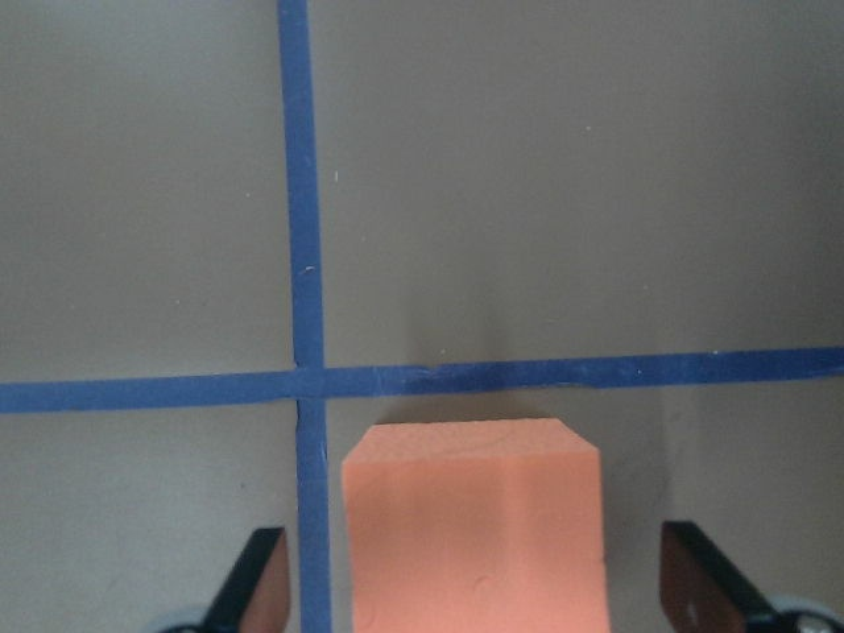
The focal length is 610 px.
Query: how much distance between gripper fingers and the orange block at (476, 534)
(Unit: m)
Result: 0.027 m
